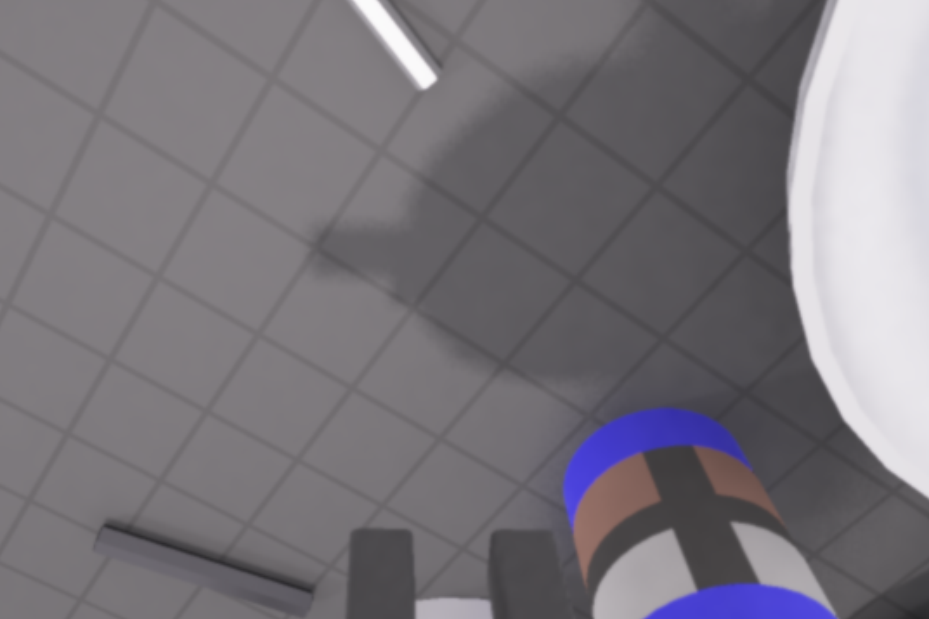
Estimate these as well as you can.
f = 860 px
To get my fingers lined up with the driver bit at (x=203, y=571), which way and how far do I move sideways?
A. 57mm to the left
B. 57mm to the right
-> A
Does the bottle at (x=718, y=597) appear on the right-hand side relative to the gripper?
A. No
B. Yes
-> B
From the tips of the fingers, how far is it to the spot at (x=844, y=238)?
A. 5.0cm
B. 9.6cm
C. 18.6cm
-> B
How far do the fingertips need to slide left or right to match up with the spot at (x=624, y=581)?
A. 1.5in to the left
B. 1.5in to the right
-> B
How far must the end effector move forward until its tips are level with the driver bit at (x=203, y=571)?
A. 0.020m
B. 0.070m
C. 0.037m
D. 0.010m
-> B
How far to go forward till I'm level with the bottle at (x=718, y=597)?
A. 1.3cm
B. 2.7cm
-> A
